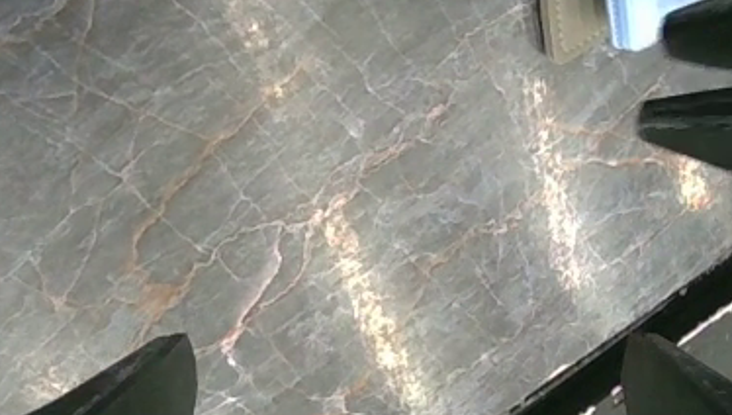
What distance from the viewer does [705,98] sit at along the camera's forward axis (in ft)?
0.504

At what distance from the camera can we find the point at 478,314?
28.3cm

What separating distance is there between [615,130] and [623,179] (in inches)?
0.89

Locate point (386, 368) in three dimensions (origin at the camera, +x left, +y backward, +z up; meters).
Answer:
(-0.007, -0.273, -0.052)

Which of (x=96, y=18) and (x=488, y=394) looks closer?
(x=96, y=18)

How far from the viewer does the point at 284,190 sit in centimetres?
21.8

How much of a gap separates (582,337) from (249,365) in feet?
0.465

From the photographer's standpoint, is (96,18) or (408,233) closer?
(96,18)

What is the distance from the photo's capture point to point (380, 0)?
0.205 m

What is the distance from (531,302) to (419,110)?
0.325 feet

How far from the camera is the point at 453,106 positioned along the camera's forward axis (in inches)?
9.16

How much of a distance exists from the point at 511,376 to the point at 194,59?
0.592ft

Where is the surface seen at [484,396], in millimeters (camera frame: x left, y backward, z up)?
(-44, -308, -70)

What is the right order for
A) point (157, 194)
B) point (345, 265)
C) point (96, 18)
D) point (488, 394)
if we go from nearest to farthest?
point (96, 18), point (157, 194), point (345, 265), point (488, 394)

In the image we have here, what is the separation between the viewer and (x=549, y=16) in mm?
227

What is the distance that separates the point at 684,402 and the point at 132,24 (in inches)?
5.12

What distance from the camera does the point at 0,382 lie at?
0.205 m

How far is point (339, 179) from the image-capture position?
225 mm

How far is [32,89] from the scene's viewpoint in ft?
0.574

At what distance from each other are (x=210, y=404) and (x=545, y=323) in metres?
0.128

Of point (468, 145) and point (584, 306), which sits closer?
point (468, 145)

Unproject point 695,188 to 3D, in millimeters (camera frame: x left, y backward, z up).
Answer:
(-124, -312, 7)

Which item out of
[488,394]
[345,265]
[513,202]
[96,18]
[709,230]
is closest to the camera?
[96,18]
